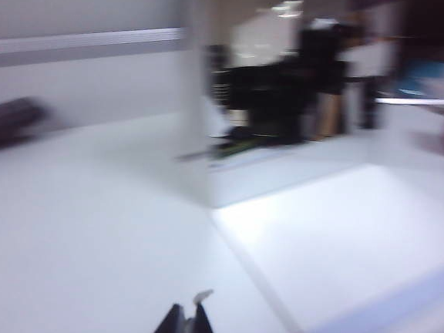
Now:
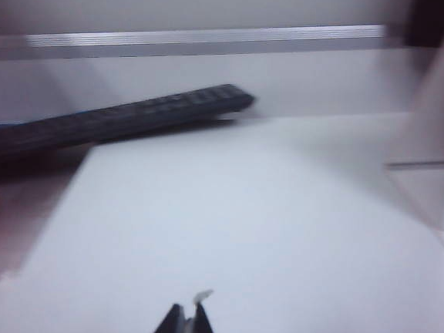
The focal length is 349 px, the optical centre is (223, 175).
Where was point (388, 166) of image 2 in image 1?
[177, 160]
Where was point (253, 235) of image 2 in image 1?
[30, 259]
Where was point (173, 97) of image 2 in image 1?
out of view
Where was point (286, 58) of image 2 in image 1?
[79, 66]
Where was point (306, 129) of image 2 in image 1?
[109, 135]
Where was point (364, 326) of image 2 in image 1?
[131, 319]
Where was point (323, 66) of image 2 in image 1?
[121, 71]
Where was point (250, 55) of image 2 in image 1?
[37, 65]
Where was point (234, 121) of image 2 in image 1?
[32, 136]
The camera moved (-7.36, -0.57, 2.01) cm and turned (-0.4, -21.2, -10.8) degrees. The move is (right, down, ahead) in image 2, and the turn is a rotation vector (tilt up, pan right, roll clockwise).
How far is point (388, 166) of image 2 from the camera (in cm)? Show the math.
Match in image 1: (177, 160)
Lens distortion: small
With the camera's turn undone = (177, 160) rotated by (0.4, 21.2, 10.8) degrees = (311, 161)
Shift in x = 311 - 388 = -77 px
Pixels from centre = 311 - 223 = 88 px
Depth = (focal length × move right - pixels from centre × move ahead) / shift = (349 × (-7.36) - 88 × 2.01) / (-77) = (-2568.64 - 176.88) / (-77) = -2745.52 / (-77) = 35.7 cm
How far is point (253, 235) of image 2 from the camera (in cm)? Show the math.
Match in image 1: (30, 259)
Lens distortion: small
With the camera's turn undone = (30, 259) rotated by (0.4, 21.2, 10.8) degrees = (165, 225)
Shift in x = 165 - 253 = -88 px
Pixels from centre = 165 - 223 = -58 px
Depth = (focal length × move right - pixels from centre × move ahead) / shift = (349 × (-7.36) - (-58) × 2.01) / (-88) = (-2568.64 - (-116.58)) / (-88) = -2452.06 / (-88) = 27.9 cm
